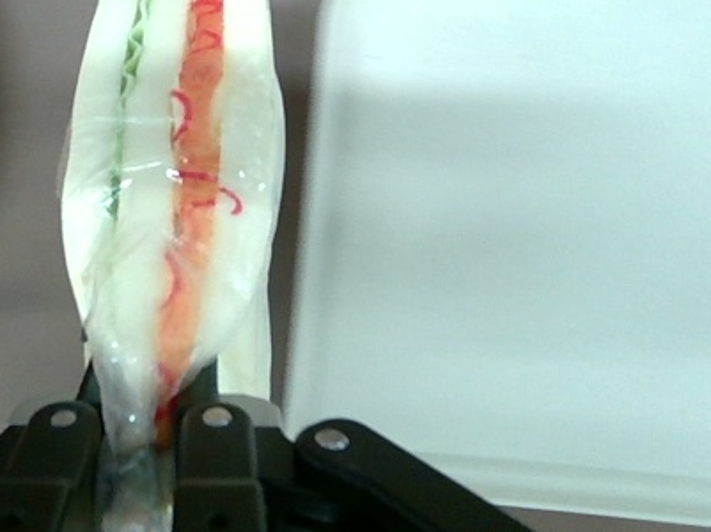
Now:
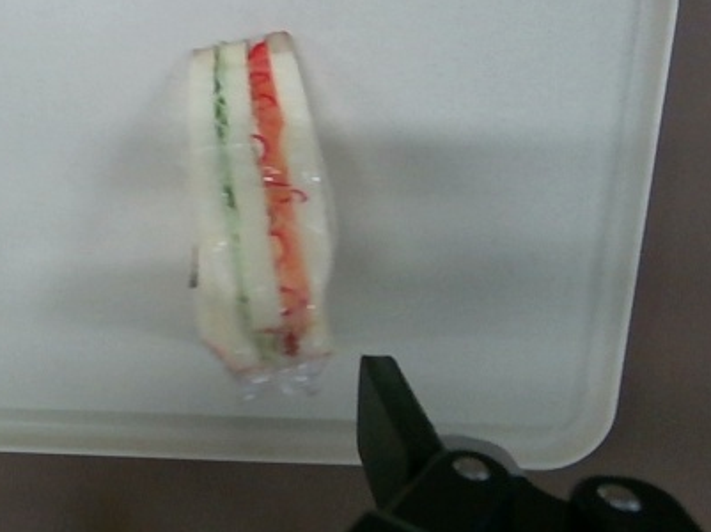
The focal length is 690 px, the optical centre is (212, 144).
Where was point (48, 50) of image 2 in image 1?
[526, 94]
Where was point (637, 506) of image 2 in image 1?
on the gripper
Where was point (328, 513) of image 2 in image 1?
out of view
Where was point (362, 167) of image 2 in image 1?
out of view
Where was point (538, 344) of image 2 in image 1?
out of view
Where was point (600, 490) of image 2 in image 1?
on the gripper
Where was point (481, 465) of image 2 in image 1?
on the gripper
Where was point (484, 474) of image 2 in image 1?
on the gripper
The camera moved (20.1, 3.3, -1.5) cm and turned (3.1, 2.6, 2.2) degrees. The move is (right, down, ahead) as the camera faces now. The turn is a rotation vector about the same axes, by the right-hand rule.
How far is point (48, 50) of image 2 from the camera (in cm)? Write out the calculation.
Match in image 1: (526, 94)
Lens distortion: small
With the camera's turn undone = (526, 94) rotated by (-3.1, -2.6, -2.2) degrees = (487, 121)
Disparity in x = 487 − 48 = 439 px
Pixels from centre = 487 − 212 = 275 px
Depth = (focal length × move right − pixels from centre × move ahead) / disparity = (690 × 20.1 − 275 × (-1.5)) / 439 = (13869 − (-412.5)) / 439 = 14281.5 / 439 = 32.5 cm
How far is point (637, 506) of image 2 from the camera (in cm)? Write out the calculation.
Match in image 1: it moves with the camera, so can't triangulate
Depth by eye ≈ 9.2 cm
